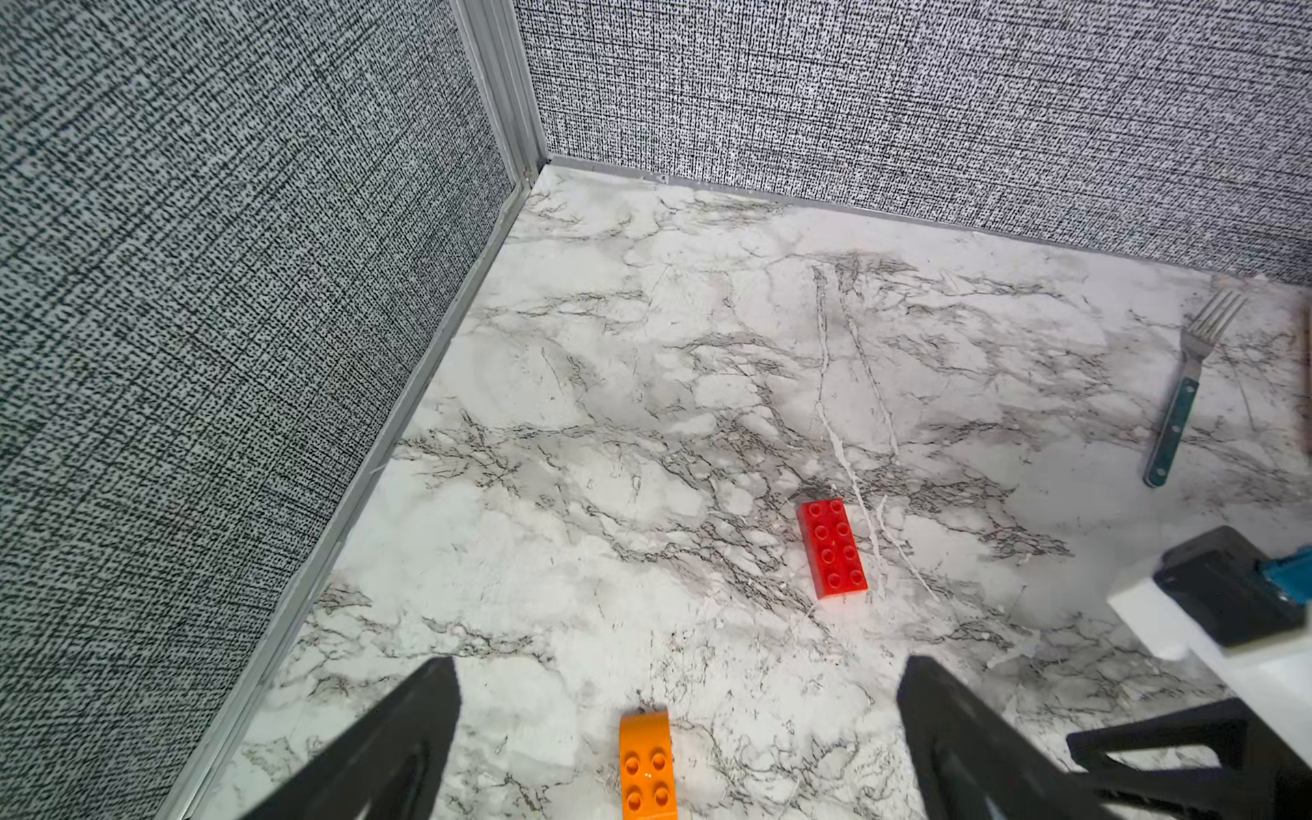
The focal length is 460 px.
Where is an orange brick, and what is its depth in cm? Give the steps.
Position in the image: (646, 767)
Opposite edges: (620, 768), (672, 765)
Span in the image = sqrt((672 - 620)^2 + (768 - 765)^2) = 52 px
Physical span: about 3.1 cm
Distance from the camera = focal length * physical span / span in the image = 460 * 3.1 / 52 = 27.4 cm
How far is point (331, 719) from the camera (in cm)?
29.6
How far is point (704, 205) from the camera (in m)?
0.502
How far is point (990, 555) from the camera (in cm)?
34.2
